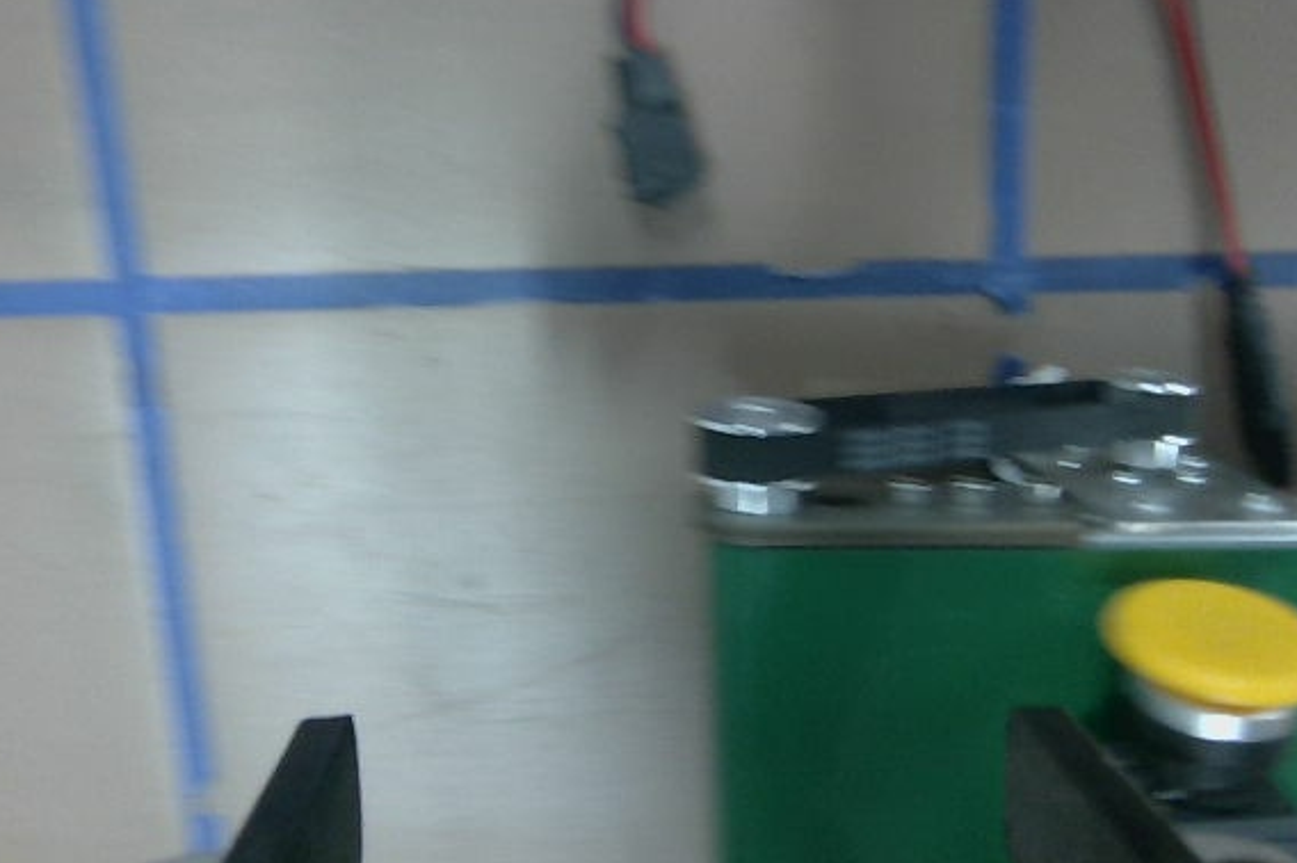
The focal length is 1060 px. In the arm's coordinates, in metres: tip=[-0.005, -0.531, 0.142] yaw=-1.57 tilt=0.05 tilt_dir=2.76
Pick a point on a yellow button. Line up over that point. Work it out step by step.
Yellow button: at (1220, 647)
Where the gripper would land: (647, 468)
Gap right in the picture ≈ 0.118 m
Gap up in the picture ≈ -0.016 m
Picture right, in the arm's axes = (cos(yaw), sin(yaw)) = (cos(-1.57), sin(-1.57)) = (0.001, -1.000)
Picture up, in the arm's axes = (-sin(yaw), cos(yaw)) = (1.000, 0.001)
Move = gap right * picture right + gap up * picture up = 0.118 * (0.001, -1.000) + (-0.016) * (1.000, 0.001) = (-0.016, -0.118) m
Target = tip + move = (-0.005, -0.531) + (-0.016, -0.118) = (-0.021, -0.649) m
Distance to move = sqrt((-0.016)^2 + (-0.118)^2) = 0.119 m
Already lined up (within 0.02 m)? 0.119 >= 0.02, so no
